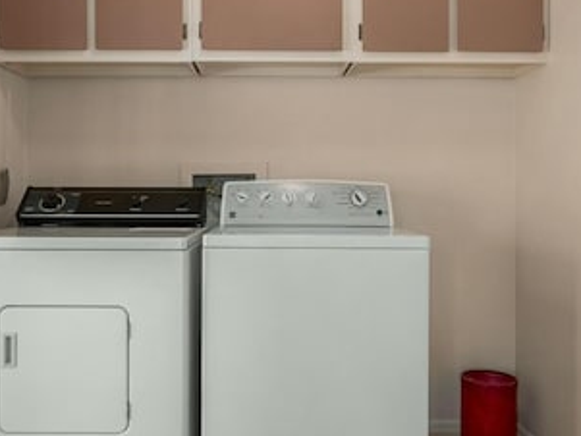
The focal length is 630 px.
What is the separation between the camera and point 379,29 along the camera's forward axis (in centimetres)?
234

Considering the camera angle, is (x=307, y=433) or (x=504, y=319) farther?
(x=504, y=319)

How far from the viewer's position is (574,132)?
2226 millimetres

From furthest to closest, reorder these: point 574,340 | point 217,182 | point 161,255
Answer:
point 217,182
point 574,340
point 161,255

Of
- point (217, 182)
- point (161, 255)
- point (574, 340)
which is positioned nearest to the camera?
point (161, 255)

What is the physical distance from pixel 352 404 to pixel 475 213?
49.5 inches

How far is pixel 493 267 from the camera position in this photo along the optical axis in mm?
2803

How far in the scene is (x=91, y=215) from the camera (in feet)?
7.73

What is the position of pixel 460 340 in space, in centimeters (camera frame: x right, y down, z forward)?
(74, 54, 280)

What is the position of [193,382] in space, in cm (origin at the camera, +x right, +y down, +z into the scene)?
(-31, 53, 201)

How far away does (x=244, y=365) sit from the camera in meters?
1.87

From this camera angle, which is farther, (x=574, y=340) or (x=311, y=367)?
(x=574, y=340)

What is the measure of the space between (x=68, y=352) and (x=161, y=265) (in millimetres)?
376

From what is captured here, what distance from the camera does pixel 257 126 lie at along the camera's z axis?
8.98 ft

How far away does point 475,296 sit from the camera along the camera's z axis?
2803mm

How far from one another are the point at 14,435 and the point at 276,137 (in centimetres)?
154

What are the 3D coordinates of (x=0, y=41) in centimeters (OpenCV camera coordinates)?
(-109, -66, 229)

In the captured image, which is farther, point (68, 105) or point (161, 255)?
point (68, 105)

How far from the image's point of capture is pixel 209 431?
73.9 inches

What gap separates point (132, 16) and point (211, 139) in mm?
637

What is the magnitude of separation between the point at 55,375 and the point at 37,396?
0.27 ft

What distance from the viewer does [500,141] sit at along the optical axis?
2793mm

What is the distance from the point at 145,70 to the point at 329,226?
3.52 ft
